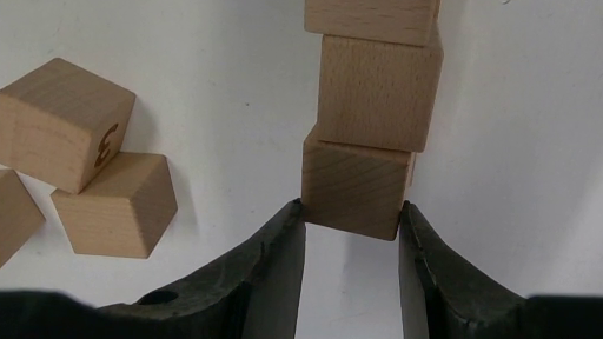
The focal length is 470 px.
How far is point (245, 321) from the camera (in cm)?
7.9
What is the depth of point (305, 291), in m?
0.225
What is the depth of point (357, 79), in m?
0.116
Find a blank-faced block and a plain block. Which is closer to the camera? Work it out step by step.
Blank-faced block: at (119, 218), depth ≈ 16.6 cm
Plain block: at (378, 86), depth ≈ 11.7 cm
Depths: 11.7 < 16.6
Closer to the camera: plain block
